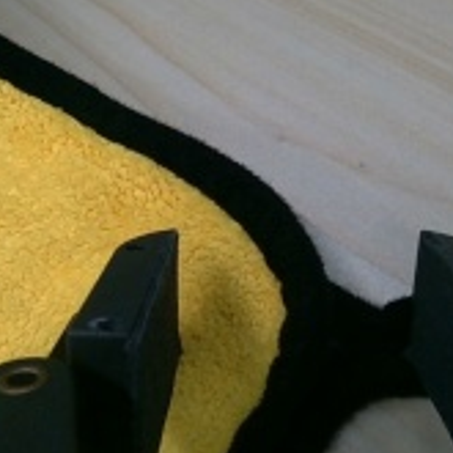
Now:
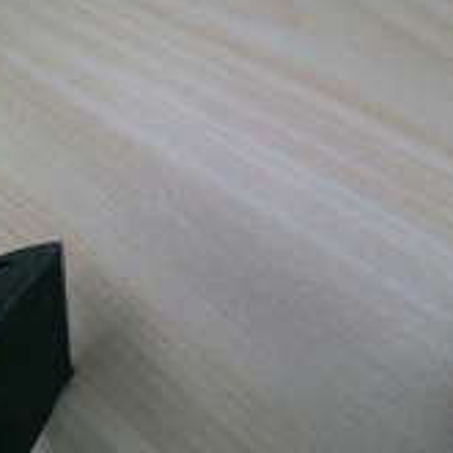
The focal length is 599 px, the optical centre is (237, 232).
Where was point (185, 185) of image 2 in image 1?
out of view
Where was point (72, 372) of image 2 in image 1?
on the gripper
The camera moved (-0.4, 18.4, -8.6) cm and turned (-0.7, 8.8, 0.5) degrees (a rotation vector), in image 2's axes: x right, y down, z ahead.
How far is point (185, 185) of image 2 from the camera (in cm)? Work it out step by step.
Same point in image 1: out of view, so can't triangulate
Estimated depth ~ 12.2 cm
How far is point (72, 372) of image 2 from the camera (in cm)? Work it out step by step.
Same point in image 1: it moves with the camera, so can't triangulate
Estimated depth ~ 10.4 cm
